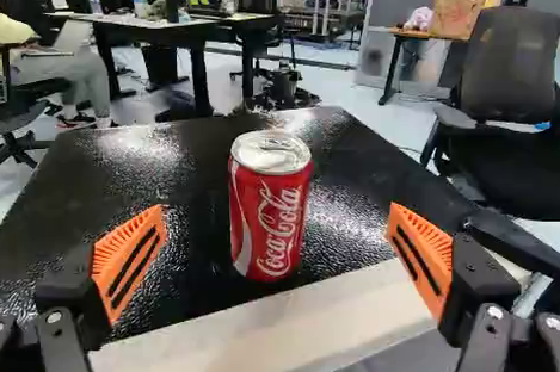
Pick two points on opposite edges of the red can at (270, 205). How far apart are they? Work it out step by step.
Real size ≈ 5.4 cm
Opposite edges: (229, 205), (307, 205)
Apparent size = 307 - 229 = 78 px
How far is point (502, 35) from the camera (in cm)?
114.5
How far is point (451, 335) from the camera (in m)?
0.117
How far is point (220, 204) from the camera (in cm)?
29.8
